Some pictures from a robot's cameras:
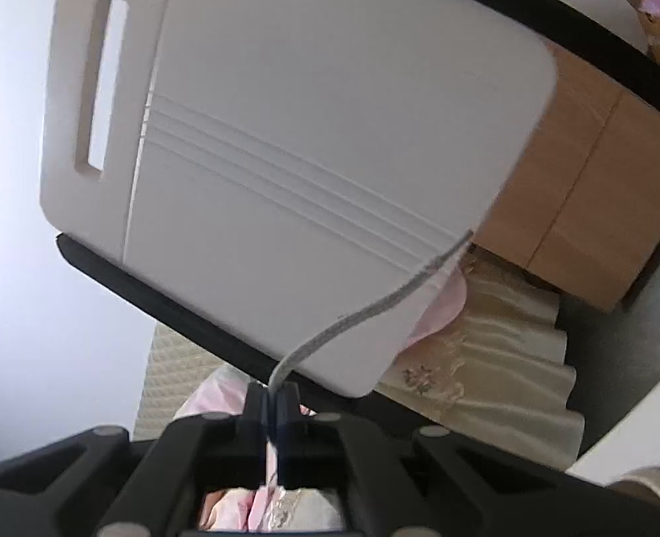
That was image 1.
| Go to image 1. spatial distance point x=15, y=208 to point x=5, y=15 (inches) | 30 |
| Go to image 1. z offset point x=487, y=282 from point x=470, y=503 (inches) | 39 |
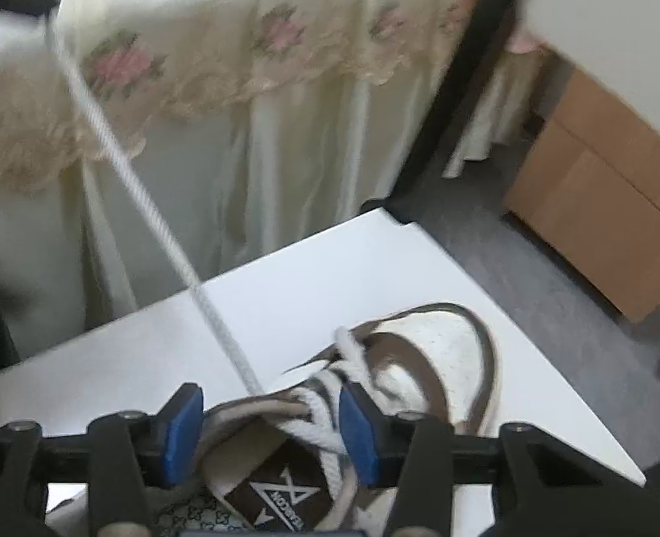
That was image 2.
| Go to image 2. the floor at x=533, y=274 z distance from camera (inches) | 39 |
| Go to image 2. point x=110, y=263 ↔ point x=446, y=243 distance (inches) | 29 |
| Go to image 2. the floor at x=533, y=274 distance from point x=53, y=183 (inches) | 36 |
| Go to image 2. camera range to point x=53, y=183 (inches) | 13 |
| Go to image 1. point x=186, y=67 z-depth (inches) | 12 |
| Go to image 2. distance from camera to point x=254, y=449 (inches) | 8 |
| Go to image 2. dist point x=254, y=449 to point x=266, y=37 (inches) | 13 |
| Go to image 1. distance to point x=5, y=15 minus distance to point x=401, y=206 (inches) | 38 |
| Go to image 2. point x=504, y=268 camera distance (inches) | 38 |
